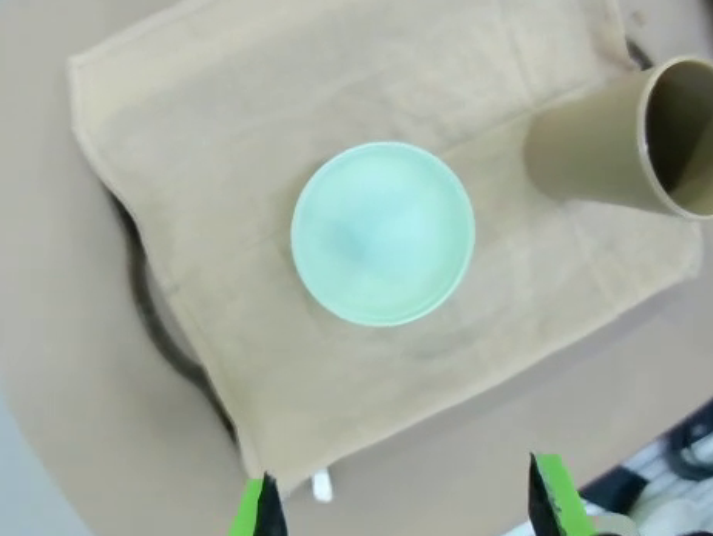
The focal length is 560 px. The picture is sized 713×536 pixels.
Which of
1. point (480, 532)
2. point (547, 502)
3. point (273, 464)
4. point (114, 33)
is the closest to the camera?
point (547, 502)

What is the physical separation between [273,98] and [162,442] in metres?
0.262

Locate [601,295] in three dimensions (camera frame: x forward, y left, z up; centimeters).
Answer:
(42.4, -19.8, -2.2)

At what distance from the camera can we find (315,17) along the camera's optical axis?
368mm

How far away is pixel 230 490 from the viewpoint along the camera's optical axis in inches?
15.87

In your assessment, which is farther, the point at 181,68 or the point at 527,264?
the point at 527,264

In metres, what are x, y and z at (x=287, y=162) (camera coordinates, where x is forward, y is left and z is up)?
(0.380, 0.048, 0.072)

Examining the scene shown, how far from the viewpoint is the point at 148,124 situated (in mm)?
357

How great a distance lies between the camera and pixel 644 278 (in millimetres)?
428

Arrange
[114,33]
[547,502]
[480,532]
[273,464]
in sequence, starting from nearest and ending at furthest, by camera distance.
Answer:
1. [547,502]
2. [114,33]
3. [273,464]
4. [480,532]

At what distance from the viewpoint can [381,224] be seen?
0.371m

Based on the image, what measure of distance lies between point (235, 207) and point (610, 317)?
1.007 ft

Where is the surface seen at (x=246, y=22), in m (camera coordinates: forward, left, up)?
(0.362, 0.078, 0.171)

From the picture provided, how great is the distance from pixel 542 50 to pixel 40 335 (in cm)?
43.3

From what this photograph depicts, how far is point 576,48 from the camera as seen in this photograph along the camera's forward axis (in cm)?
39.8

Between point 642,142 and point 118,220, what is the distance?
329 millimetres

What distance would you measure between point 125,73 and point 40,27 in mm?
81

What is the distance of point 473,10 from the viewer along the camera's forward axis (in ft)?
1.256

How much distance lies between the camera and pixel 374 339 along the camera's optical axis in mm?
404

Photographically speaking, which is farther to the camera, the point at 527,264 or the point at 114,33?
the point at 527,264

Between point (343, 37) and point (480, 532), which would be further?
point (480, 532)

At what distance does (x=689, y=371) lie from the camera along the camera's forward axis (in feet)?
1.566
